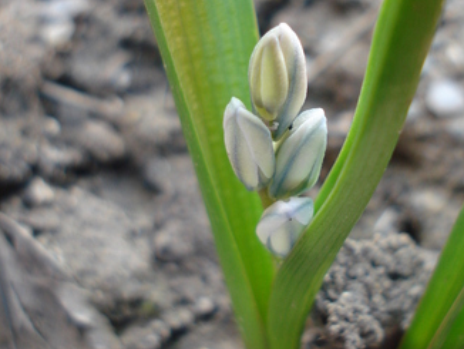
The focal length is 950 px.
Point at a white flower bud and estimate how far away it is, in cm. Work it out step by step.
Position in the image: (278, 79)
Edges: (276, 138), (281, 23)
Span in the image = √((281 - 276)² + (138 - 23)²) = 115 px
Actual span ≈ 1.2 cm
Distance from the camera = focal length × actual span / span in the image = 950 × 1.2 / 115 = 9.9 cm
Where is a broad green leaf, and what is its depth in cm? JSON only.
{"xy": [376, 96], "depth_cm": 8.4}
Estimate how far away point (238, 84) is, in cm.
10.9
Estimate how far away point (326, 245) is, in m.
0.098
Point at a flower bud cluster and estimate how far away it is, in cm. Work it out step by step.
Position in the image: (278, 140)
Edges: (275, 29), (281, 254)
Span in the image = √((281 - 275)² + (254 - 29)²) = 225 px
Actual span ≈ 2.3 cm
Distance from the camera = focal length × actual span / span in the image = 950 × 2.3 / 225 = 9.7 cm
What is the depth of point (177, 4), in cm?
10.4
